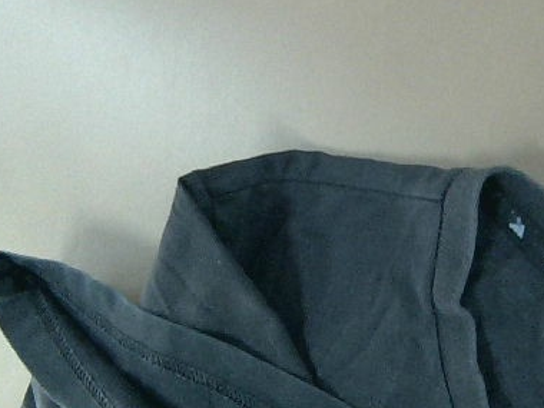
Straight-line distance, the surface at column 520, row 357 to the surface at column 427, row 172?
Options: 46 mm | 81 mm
81 mm
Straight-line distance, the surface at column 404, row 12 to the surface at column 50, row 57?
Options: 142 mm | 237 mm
237 mm
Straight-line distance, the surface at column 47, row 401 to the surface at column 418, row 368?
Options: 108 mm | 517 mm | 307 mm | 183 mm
183 mm
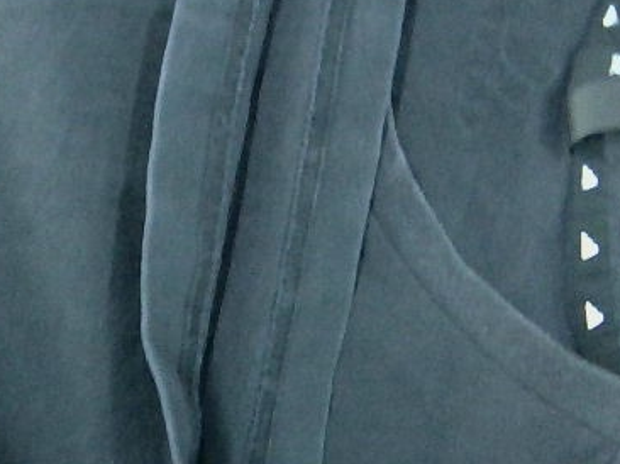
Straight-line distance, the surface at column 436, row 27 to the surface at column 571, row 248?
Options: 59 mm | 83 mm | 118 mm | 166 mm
83 mm
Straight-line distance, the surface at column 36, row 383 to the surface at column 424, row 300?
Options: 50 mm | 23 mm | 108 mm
108 mm
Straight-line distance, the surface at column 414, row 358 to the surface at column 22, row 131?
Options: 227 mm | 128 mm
128 mm
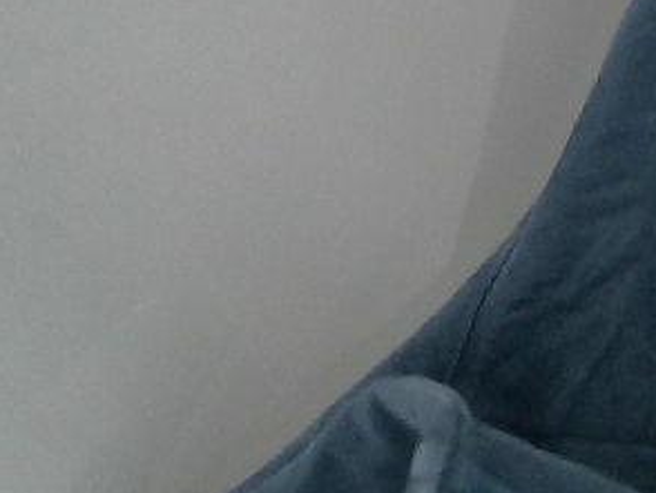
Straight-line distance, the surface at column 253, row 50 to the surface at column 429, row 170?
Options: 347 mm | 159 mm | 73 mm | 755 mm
73 mm
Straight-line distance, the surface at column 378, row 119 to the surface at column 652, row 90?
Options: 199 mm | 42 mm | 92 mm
92 mm
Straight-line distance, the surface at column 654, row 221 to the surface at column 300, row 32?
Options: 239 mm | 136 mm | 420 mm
136 mm
